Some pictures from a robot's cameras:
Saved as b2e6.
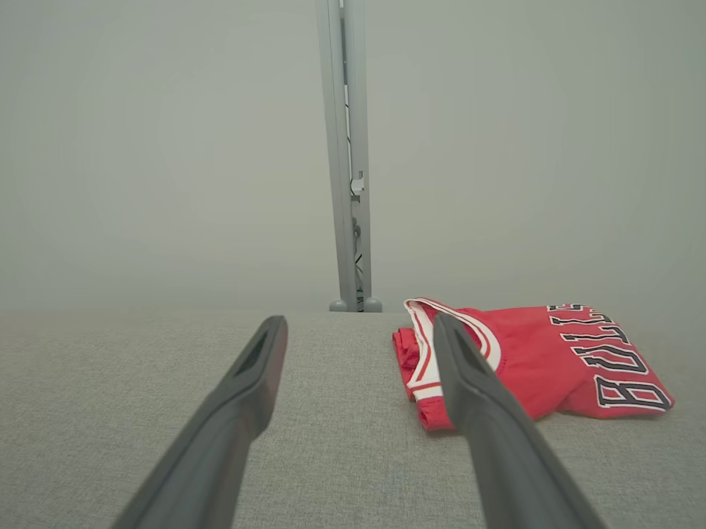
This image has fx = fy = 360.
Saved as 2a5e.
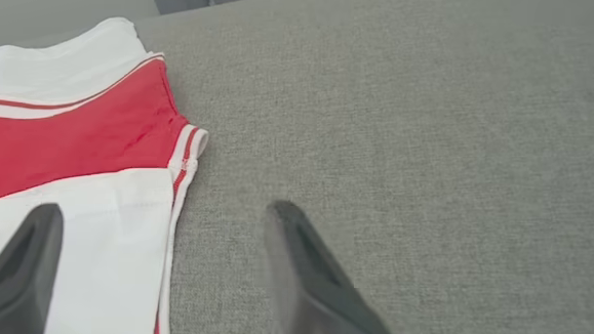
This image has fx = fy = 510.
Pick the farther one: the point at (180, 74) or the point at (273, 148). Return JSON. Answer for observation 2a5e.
{"answer": "point at (180, 74)"}
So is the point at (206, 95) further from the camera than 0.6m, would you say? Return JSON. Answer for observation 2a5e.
{"answer": false}
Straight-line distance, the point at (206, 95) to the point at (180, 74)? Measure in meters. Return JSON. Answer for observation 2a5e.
{"answer_m": 0.031}
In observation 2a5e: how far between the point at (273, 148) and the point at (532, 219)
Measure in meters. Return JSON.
{"answer_m": 0.105}
